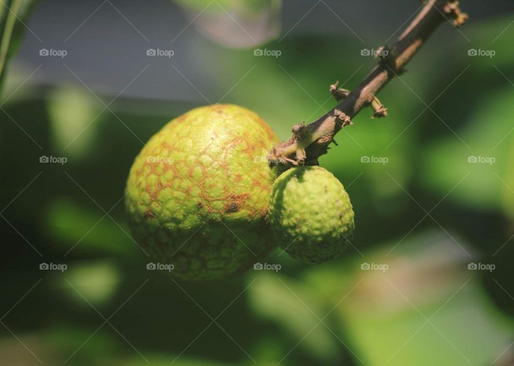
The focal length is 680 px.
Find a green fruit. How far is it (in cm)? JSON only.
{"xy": [204, 192], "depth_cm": 8.6}
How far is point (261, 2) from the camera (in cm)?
11.2
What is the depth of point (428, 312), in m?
0.112
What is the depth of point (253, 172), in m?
0.087
